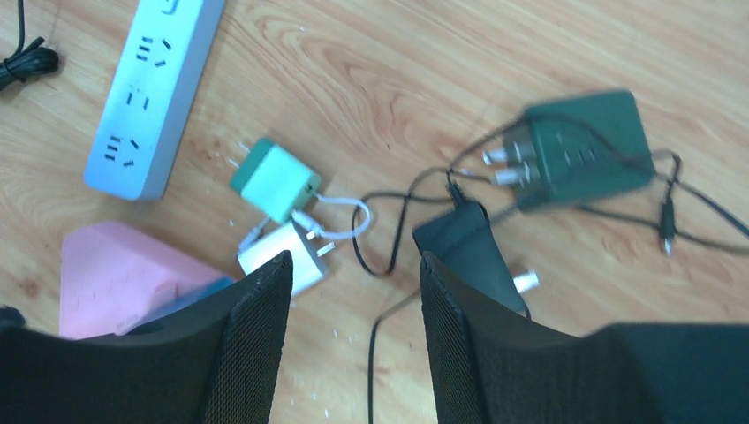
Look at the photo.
> Which side edge of the image does the black adapter near x=456, y=236 fail to be nearer to than the green charger near x=274, y=181, right or left?
Left
> If you extend the line from the green charger near x=274, y=181 through the black adapter near x=456, y=236 beyond the black adapter near x=456, y=236, does it keep heading left or right horizontally?
Right
